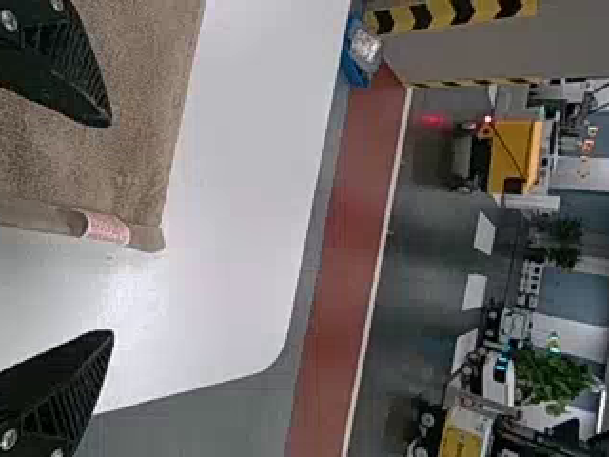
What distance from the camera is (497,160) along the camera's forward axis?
13.669 ft

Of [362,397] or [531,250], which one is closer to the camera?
[362,397]

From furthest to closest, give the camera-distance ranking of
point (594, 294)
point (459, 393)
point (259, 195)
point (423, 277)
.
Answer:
point (594, 294) → point (459, 393) → point (423, 277) → point (259, 195)

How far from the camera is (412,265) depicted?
3.67m

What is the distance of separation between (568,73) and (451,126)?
1935 mm

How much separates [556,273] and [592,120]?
427.7 cm

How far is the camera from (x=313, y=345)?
7.598ft

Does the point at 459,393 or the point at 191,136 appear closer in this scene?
the point at 191,136

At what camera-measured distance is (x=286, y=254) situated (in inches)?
15.73

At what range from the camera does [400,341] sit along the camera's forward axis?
3721mm

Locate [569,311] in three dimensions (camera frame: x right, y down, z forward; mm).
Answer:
(7244, 2270, 11808)

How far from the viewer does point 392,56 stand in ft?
8.01

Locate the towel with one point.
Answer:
[141,94]

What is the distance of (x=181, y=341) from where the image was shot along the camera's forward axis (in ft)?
0.98

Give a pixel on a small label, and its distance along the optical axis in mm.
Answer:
(103, 227), 231 mm

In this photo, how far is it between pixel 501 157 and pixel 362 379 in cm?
257.5

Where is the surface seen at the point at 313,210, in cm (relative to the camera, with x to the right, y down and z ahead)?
(3.8, -9.0, 207.7)

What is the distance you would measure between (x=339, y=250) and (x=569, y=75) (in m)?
1.56

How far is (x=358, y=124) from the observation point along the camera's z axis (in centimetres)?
240.1
